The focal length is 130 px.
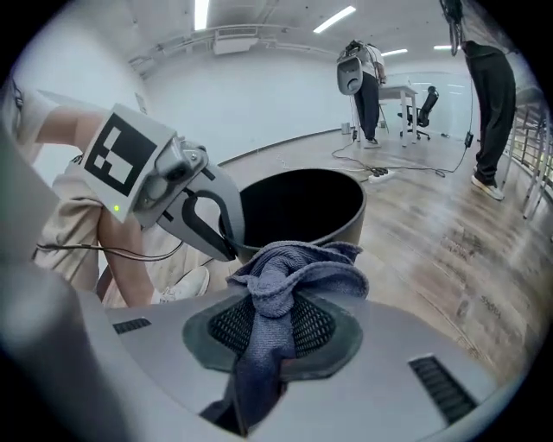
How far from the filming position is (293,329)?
86mm

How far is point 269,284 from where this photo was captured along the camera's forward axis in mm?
90

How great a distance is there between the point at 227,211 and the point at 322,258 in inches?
4.34

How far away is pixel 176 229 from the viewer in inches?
4.88

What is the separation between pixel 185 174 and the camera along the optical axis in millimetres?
109

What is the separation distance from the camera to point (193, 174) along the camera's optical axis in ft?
0.385

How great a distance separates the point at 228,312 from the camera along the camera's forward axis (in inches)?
2.43

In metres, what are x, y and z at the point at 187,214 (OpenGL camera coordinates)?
(-0.104, 0.005, -0.138)

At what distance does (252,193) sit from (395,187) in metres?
0.745

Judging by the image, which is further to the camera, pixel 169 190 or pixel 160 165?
pixel 169 190

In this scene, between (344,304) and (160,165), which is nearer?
(344,304)

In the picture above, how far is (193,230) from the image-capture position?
13.3 cm

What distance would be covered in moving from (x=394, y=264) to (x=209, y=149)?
3.555 metres

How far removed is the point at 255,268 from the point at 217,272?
39.3 centimetres

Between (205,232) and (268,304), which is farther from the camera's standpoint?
(205,232)

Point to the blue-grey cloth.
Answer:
[289, 273]

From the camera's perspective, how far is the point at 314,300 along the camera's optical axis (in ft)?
0.237

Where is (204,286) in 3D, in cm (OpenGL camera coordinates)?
(-23.1, -21.8, -36.4)
